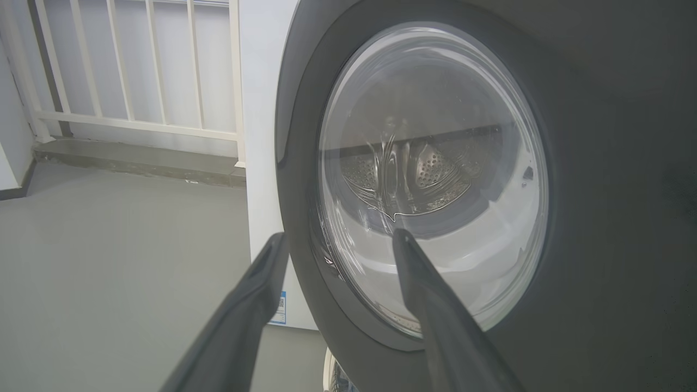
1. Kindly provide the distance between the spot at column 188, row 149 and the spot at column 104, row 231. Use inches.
Around 28.2in, point to point.
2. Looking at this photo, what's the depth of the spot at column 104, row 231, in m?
Approximately 0.931m.
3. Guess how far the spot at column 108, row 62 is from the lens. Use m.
Depth: 1.242m.
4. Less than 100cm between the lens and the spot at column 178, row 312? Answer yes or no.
Yes.
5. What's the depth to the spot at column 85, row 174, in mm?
Estimated at 1320mm.
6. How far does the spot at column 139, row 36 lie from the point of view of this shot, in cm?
The spot at column 139, row 36 sits about 117.8cm away.
